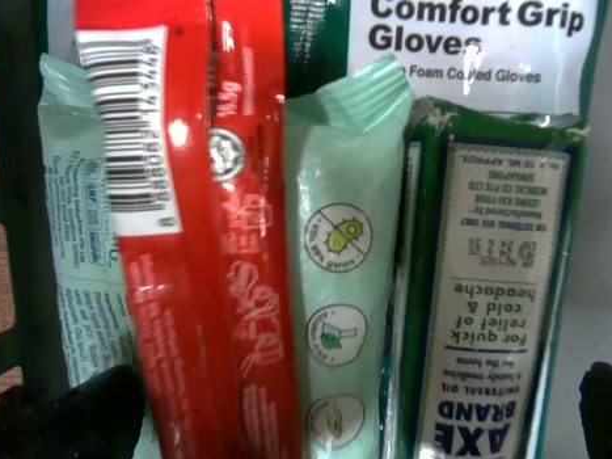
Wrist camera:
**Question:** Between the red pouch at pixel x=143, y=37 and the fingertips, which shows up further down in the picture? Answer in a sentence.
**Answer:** In the picture, the fingertips appear further down.

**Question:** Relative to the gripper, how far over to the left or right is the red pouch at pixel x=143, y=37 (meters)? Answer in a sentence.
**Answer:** For the fingers to line up with the red pouch at pixel x=143, y=37, the hand should shift 0.034 metres left.

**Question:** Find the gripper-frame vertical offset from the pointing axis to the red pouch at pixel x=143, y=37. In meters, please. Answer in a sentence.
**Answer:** Seen from the wrist camera, the red pouch at pixel x=143, y=37 sits off the gripper axis vertically, at 0.071 metres up.

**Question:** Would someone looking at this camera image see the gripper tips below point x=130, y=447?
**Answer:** No.

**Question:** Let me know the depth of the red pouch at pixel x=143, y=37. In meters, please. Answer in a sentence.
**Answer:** The depth at the red pouch at pixel x=143, y=37 is 0.066 metres.

